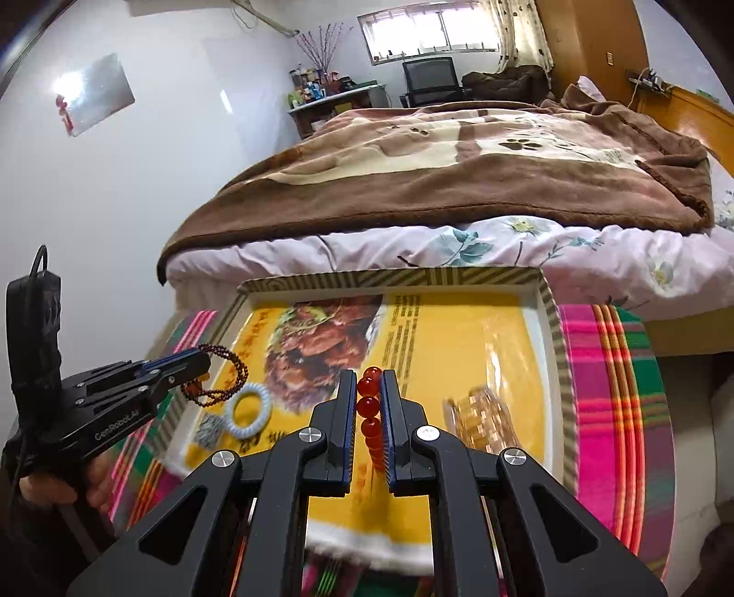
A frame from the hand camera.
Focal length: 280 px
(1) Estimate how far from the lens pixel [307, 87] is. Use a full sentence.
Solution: As far as I can tell, pixel [307, 87] is 186.6 cm from the camera.
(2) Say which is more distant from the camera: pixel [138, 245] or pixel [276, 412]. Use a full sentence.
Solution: Between pixel [138, 245] and pixel [276, 412], the one lying at greater depth is pixel [138, 245].
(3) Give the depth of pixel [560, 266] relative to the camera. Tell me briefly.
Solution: Looking through the camera, pixel [560, 266] is about 32.7 cm away.
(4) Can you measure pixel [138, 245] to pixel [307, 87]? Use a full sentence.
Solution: A string stretched from pixel [138, 245] to pixel [307, 87] would measure 191.7 cm.
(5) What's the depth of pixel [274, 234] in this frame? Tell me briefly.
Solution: The camera is separated from pixel [274, 234] by 55.4 cm.
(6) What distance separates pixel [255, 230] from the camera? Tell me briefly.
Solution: The camera sees pixel [255, 230] at a depth of 56.9 cm.
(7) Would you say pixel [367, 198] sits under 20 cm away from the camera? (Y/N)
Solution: N.
